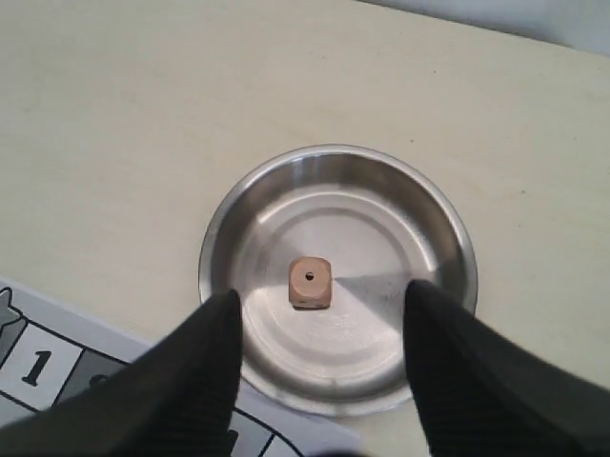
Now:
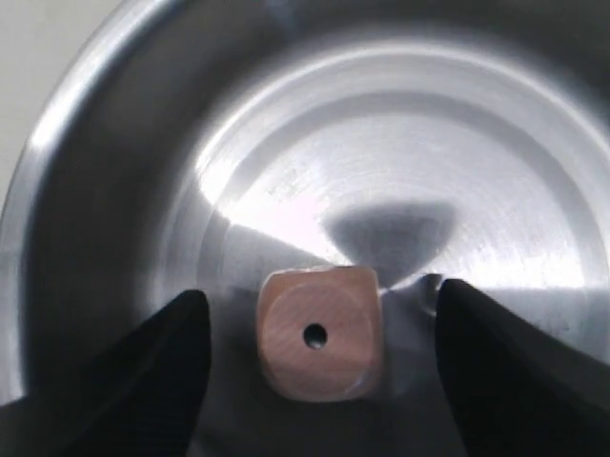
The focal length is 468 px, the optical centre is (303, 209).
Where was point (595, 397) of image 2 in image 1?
on the gripper
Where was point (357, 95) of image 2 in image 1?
[328, 206]
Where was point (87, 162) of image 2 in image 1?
[237, 210]
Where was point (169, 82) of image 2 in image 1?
[266, 189]
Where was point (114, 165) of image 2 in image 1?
[242, 214]
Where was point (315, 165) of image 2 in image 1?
[309, 229]
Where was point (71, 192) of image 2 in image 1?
[230, 219]
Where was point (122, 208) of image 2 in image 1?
[238, 231]
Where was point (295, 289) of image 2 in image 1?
[305, 259]
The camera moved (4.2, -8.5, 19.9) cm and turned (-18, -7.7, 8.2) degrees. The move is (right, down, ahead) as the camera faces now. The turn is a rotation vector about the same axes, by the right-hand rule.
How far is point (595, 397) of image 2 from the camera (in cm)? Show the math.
Same point in image 1: it moves with the camera, so can't triangulate
Estimated depth ≈ 6.4 cm
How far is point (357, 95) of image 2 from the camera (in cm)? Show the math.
Same point in image 1: (328, 206)
Lens distortion: small
With the camera's turn undone = (328, 206) rotated by (18, 7.7, -8.2) degrees = (384, 44)
Parallax in y = 44 - 95 = -51 px
Pixels from centre = 44 - 209 = -165 px
Depth = (focal length × move down - pixels from centre × move ahead) / parallax = (468 × (-8.5) - (-165) × 19.9) / (-51) = (-3978 - (-3283.5)) / (-51) = -694.5 / (-51) = 13.6 cm
